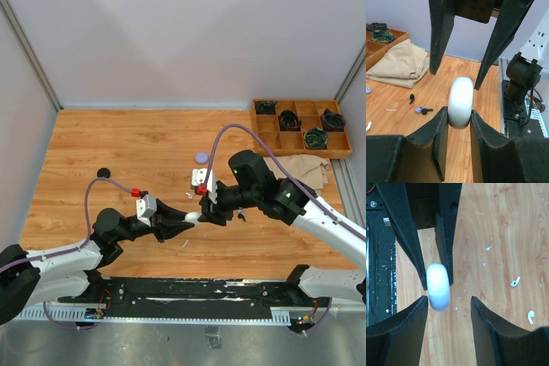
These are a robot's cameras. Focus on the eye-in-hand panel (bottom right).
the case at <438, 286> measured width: 21 mm
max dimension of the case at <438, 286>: 48 mm
